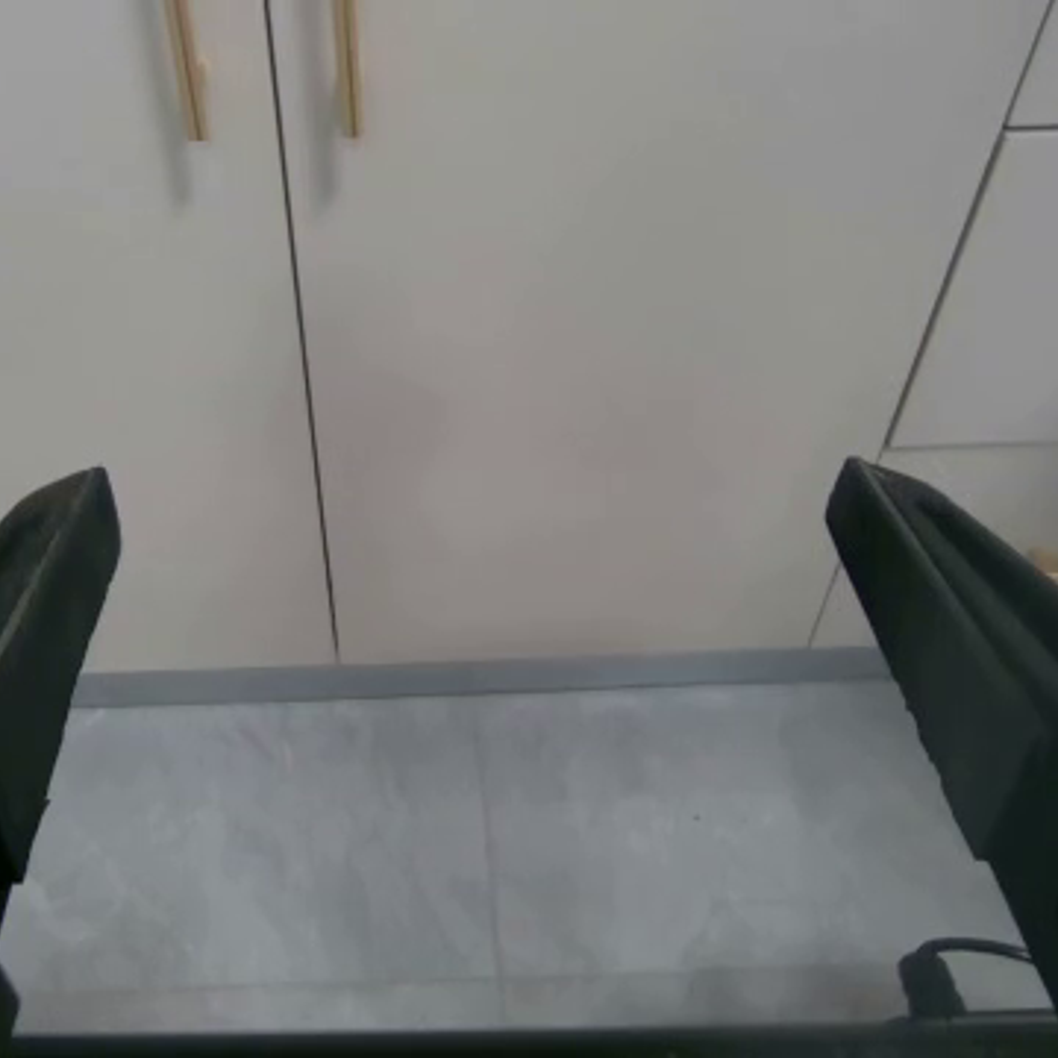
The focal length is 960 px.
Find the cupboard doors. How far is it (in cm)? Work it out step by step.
Position in the image: (589, 295)
Edge pixels: (307, 330), (921, 330)
Size in the image = 921 - 307 = 614 px
Physical size ~ 41.5 cm
Distance = focal length * physical size / size in the image = 960 * 41.5 / 614 = 64.9 cm
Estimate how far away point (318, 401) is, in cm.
66.3
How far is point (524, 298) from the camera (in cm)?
61.5
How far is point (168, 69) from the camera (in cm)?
51.0
